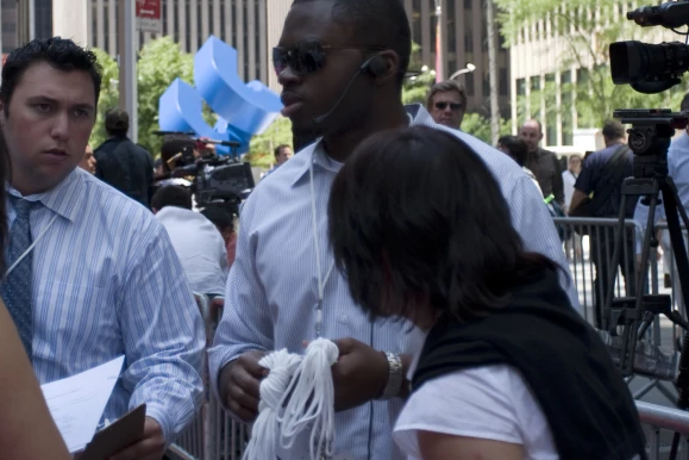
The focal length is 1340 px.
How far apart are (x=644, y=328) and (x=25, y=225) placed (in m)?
4.49

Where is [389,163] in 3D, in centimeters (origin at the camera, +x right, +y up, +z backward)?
(7, 11, -214)

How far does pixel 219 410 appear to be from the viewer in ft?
19.5

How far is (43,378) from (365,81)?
107cm

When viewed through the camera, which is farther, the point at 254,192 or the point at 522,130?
the point at 522,130

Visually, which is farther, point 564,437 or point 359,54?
point 359,54

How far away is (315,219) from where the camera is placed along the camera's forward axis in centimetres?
309

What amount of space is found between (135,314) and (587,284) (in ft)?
31.4

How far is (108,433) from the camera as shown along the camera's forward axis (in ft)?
8.88

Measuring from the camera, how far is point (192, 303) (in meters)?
3.52

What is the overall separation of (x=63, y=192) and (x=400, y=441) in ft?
5.56

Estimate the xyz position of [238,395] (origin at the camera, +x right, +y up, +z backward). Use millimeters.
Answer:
(-228, -355, -2892)

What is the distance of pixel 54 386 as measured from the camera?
295 cm

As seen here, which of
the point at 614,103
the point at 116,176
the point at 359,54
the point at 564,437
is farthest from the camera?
the point at 614,103

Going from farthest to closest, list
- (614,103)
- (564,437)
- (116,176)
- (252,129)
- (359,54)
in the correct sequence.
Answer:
(614,103) > (252,129) > (116,176) > (359,54) > (564,437)

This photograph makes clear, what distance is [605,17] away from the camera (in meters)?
54.5

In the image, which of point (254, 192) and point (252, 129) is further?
point (252, 129)

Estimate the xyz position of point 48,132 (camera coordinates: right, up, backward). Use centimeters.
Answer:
(-77, 25, -349)

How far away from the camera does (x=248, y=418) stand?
9.53 feet

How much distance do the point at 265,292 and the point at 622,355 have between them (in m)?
3.99

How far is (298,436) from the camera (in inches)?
108

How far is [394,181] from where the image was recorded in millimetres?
2114

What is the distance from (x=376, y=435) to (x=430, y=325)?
2.81ft
